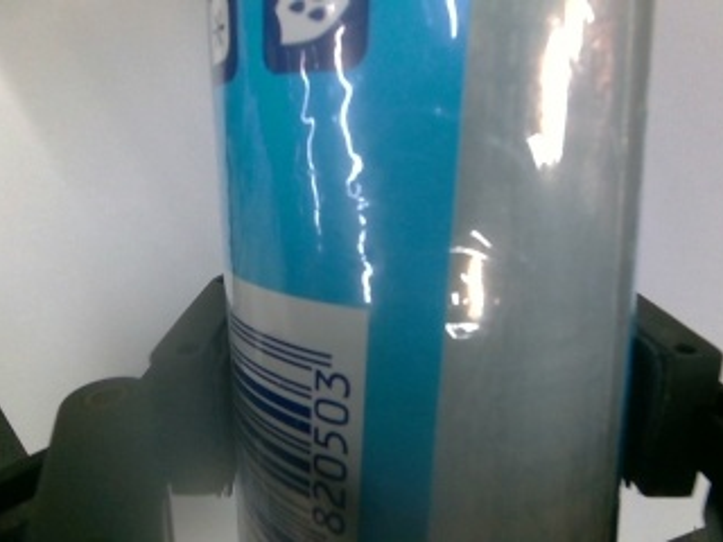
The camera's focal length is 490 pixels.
- For this image, is the spot at (330,287) less than 9 centimeters away from the camera? Answer in JSON.
- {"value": true}
- how far away is the spot at (181,206) from the camera in this shot
In centimeters, please. A rough figure will do. Answer in JSON.
- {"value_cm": 28}
- Guess how far the spot at (231,387) is from the lens. In centimeters, please. A rough figure will do. Answer in JSON.
- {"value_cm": 8}
